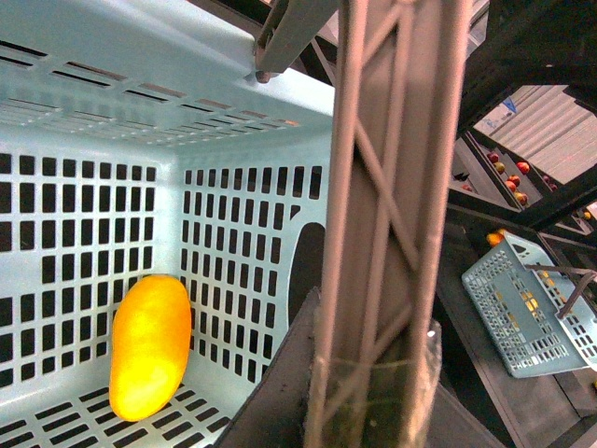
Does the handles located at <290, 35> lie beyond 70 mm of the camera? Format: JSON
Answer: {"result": true}
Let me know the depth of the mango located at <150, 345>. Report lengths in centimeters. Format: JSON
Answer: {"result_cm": 29.0}
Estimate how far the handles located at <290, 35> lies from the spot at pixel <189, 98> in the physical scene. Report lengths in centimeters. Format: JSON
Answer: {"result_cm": 6.8}
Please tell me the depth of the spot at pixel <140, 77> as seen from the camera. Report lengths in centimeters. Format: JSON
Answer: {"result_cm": 14.5}
